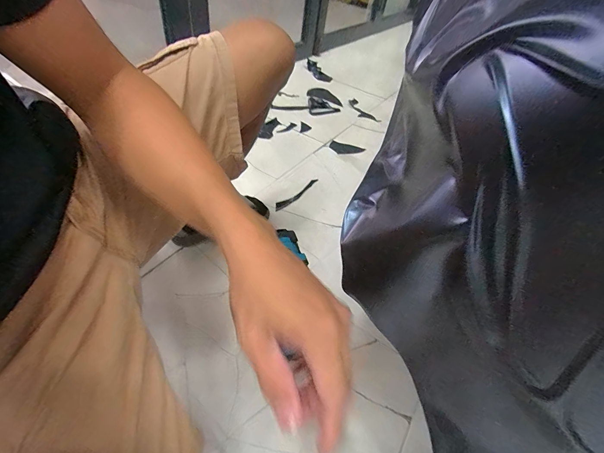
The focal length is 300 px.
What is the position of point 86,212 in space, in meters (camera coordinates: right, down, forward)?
(-0.222, -0.014, 0.309)

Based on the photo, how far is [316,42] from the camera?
6.207ft

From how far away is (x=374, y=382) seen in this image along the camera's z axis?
1.833 ft

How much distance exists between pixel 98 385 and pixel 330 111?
4.355 feet

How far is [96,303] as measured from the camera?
33.3cm

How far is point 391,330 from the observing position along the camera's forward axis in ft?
0.74

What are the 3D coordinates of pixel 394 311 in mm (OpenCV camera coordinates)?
(67, 61, 217)

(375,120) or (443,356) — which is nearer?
(443,356)

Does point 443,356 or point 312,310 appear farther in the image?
point 443,356

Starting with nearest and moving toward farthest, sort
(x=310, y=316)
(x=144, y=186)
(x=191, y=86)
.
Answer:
1. (x=310, y=316)
2. (x=144, y=186)
3. (x=191, y=86)

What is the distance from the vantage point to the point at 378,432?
507 millimetres

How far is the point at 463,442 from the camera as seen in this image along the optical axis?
19.4 centimetres

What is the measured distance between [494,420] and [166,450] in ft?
1.04

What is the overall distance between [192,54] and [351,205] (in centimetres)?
31.9

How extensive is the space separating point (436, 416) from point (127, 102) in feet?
1.12

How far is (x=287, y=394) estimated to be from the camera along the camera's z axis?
6.93 inches

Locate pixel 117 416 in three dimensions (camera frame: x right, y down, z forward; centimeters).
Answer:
(-18.3, 18.8, 29.9)

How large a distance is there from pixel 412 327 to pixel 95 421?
1.001 ft

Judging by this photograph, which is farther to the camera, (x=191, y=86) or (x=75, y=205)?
(x=191, y=86)

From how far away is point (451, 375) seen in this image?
196 mm

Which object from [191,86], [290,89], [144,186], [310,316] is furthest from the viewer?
[290,89]

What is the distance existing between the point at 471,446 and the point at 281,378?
13.1 centimetres

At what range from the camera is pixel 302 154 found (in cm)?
111.7
